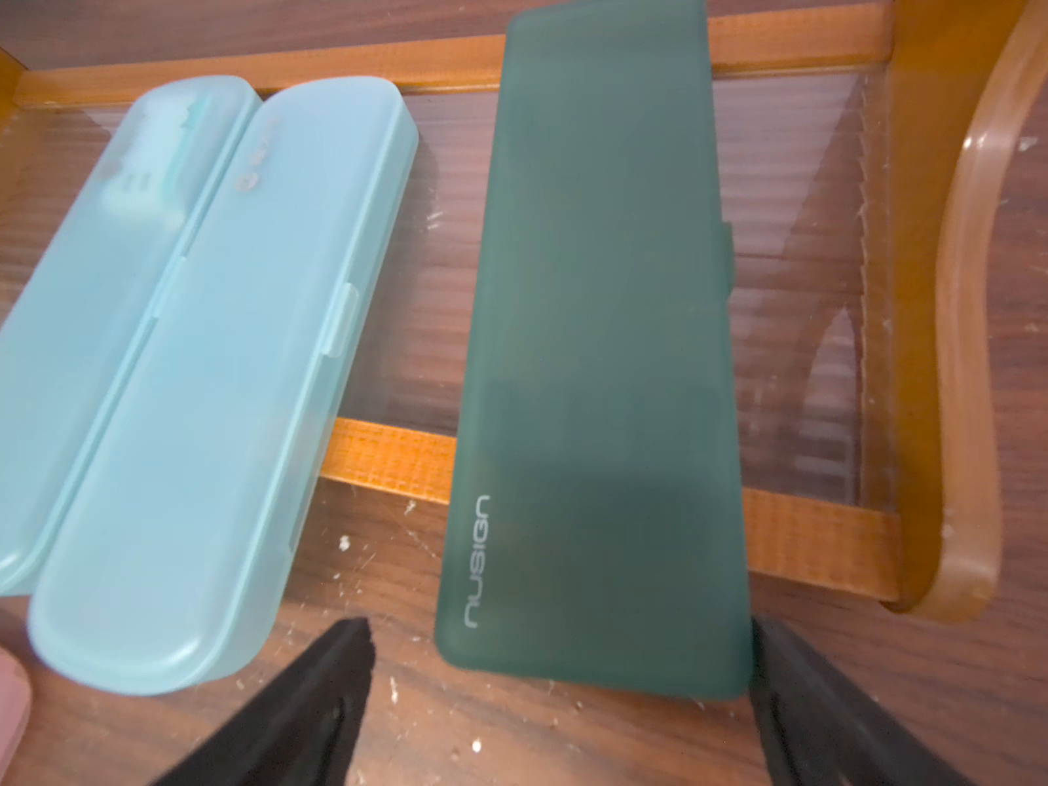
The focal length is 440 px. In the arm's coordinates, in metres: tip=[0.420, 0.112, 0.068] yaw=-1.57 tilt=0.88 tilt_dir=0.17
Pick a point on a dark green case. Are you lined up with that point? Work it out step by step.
Dark green case: at (598, 408)
Where the gripper would land, going straight down: (541, 644)
Offset right in the image ≈ 0.015 m
Offset up in the image ≈ 0.051 m
Image right, in the arm's axes = (cos(yaw), sin(yaw)) = (cos(-1.57), sin(-1.57)) = (0.001, -1.000)
Image up, in the arm's axes = (-sin(yaw), cos(yaw)) = (1.000, 0.001)
Move = offset right × image right + offset up × image up = 0.015 × (0.001, -1.000) + 0.051 × (1.000, 0.001) = (0.051, -0.015) m
Goal = tip + move = (0.420, 0.112) + (0.051, -0.015) = (0.471, 0.097) m
Distance to move = √(0.051² + (-0.015)²) = 0.053 m
Lined up (within 0.02 m)? 0.053 ≥ 0.02, so no
